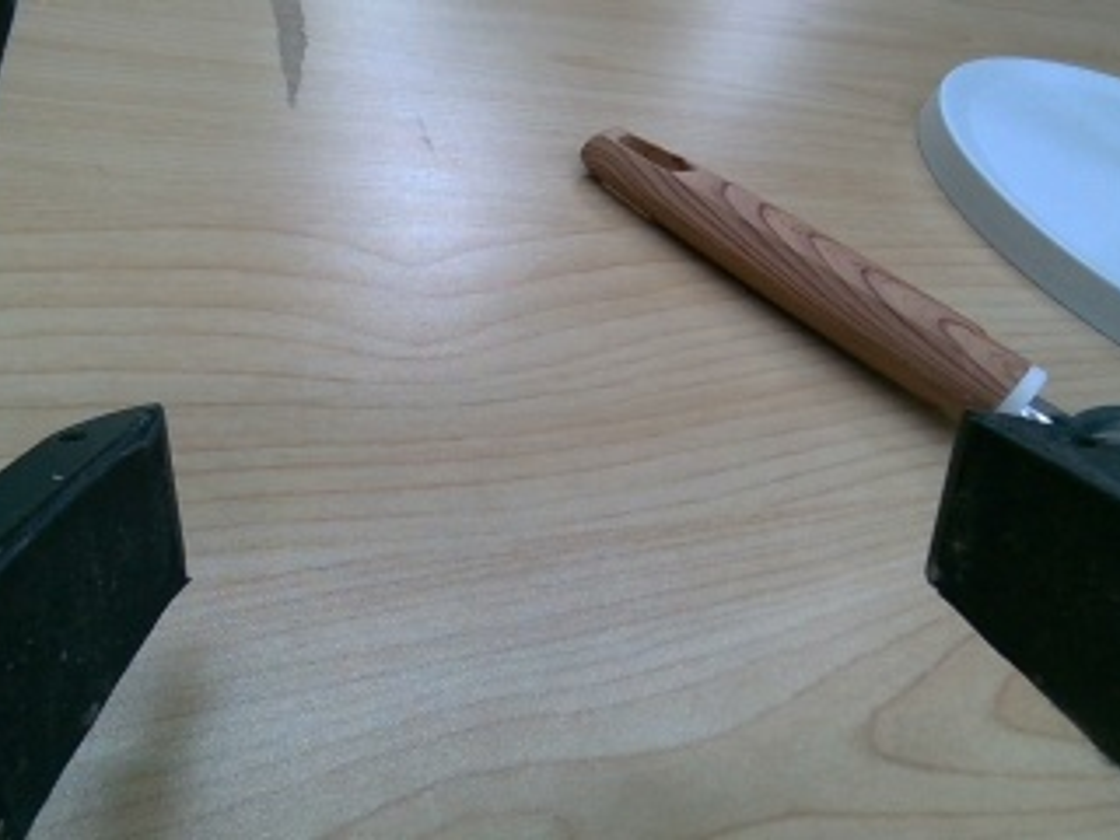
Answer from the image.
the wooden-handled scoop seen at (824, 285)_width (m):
0.018
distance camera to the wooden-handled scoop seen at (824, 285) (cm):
17.7
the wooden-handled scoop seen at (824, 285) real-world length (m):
0.117
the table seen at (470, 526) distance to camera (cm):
13.4
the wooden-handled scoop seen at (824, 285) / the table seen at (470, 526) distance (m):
0.106
